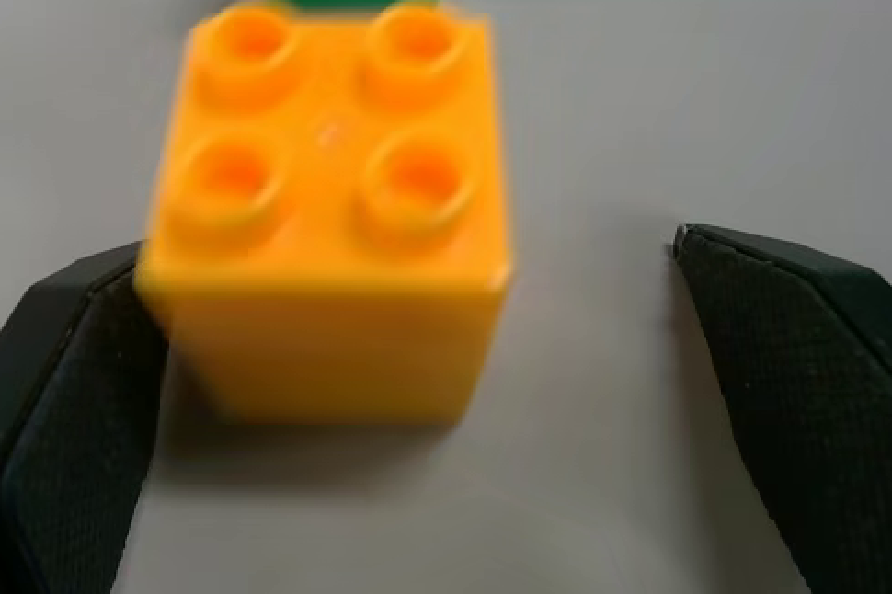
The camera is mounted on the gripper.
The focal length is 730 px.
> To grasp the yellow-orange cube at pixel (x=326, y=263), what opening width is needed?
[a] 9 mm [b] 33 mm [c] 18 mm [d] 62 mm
[b] 33 mm
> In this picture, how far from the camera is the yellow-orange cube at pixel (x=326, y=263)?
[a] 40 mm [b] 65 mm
[b] 65 mm
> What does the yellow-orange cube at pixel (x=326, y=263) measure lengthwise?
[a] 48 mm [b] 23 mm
[a] 48 mm
